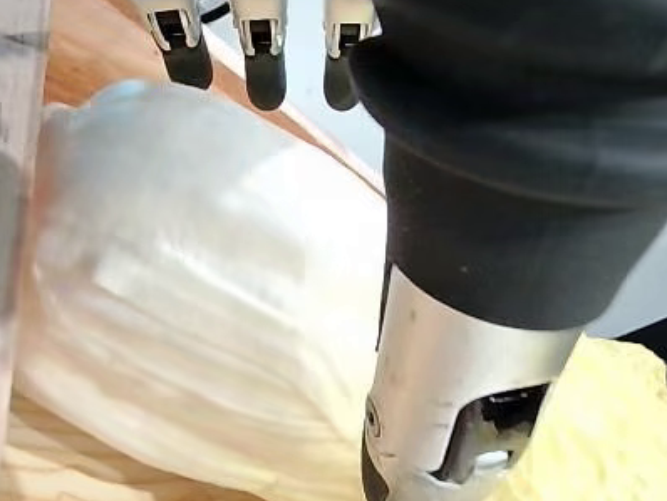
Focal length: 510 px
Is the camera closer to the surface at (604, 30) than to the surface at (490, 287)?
Yes.

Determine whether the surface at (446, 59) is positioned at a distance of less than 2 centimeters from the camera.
No.

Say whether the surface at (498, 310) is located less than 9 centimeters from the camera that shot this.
Yes.

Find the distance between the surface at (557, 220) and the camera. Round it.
Approximately 6 centimeters.

